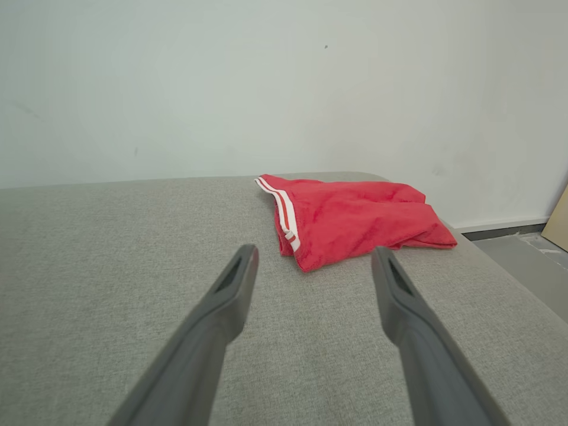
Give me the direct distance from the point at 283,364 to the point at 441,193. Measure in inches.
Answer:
The distance is about 31.4 inches.
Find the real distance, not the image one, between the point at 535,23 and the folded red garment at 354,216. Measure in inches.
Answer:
Roughly 30.5 inches.
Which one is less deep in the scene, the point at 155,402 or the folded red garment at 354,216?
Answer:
The point at 155,402.
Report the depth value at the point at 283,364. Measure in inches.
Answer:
I'd say 7.8 inches.
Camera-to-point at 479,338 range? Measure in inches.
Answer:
It's about 8.7 inches away.
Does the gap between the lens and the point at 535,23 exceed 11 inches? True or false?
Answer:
True
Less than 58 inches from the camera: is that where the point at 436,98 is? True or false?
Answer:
True
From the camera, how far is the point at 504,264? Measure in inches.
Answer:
Approximately 33.3 inches.
